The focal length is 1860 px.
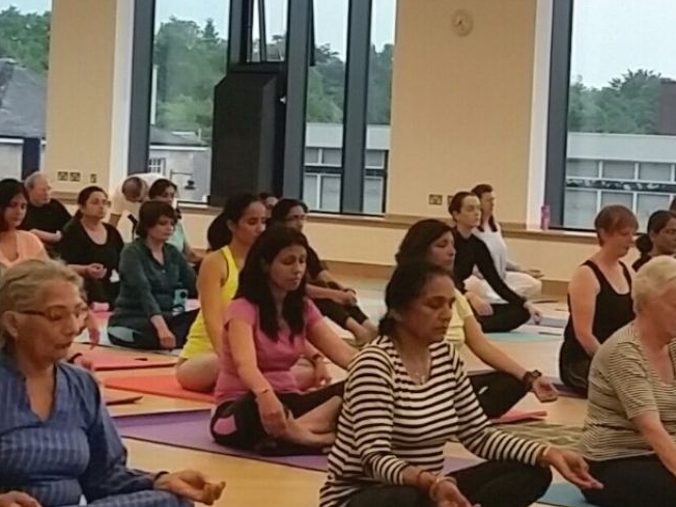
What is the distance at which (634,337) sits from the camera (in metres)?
5.48

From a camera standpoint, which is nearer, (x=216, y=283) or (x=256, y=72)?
(x=216, y=283)

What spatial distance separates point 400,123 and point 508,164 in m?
1.15

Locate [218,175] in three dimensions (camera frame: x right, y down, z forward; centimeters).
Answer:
(-109, -71, 1707)

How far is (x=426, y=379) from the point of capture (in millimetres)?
4767

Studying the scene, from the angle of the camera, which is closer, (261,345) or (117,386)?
(261,345)

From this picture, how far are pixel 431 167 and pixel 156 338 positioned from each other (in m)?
6.12

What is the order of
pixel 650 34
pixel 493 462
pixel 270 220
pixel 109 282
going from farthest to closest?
pixel 650 34, pixel 109 282, pixel 270 220, pixel 493 462

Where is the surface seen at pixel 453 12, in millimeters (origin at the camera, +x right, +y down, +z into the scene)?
(958, -1994, 15397)

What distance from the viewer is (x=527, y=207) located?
15088mm

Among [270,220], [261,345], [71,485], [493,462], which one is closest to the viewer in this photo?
[71,485]

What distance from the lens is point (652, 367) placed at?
5481mm

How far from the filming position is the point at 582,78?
50.9ft

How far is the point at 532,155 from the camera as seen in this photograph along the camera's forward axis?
15.0 metres

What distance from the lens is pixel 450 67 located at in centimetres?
1544

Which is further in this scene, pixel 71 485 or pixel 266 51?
pixel 266 51

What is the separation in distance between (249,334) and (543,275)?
8372mm

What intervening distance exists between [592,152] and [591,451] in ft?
32.8

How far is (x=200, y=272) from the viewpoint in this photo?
25.1ft

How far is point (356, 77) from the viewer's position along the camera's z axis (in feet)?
55.3

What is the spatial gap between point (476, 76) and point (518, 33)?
1.73ft

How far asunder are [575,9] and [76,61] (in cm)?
518

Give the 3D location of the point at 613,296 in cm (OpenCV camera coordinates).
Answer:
(120, 19, 808)
